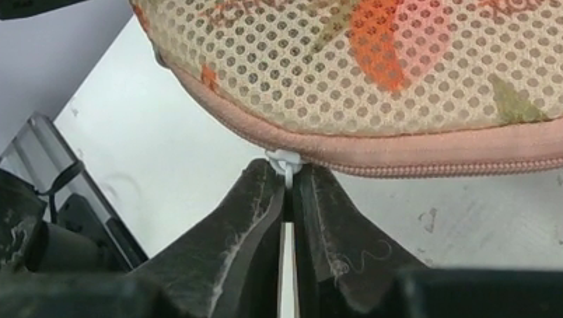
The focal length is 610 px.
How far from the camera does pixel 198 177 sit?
0.496 m

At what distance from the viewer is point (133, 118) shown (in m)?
0.597

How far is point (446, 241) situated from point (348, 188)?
0.080 meters

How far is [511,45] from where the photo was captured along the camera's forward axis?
125 mm

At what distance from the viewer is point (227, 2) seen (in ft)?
0.472

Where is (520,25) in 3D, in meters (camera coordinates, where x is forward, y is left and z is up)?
(0.127, -0.051, 0.029)

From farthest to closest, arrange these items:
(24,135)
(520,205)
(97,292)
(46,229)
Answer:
(24,135), (46,229), (520,205), (97,292)

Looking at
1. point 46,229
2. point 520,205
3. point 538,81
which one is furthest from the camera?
point 46,229

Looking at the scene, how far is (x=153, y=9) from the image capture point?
150mm

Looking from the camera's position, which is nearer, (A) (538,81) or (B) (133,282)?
(B) (133,282)

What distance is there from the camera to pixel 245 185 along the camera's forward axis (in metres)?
0.125

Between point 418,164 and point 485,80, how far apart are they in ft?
0.073

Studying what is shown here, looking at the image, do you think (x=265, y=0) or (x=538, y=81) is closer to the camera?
(x=538, y=81)

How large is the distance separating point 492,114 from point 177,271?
72mm

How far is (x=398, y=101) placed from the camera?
0.412 feet

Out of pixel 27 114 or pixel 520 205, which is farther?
pixel 27 114

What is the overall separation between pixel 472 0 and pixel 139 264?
406 millimetres

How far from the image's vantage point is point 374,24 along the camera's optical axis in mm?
134

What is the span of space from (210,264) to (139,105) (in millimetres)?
534

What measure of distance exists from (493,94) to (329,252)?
0.055 meters

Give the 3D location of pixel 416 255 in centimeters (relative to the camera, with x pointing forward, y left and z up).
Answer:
(34.5, -7.6, -5.3)

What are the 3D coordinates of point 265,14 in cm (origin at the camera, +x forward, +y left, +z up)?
(14.1, 0.4, 3.4)

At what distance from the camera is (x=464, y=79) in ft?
0.409
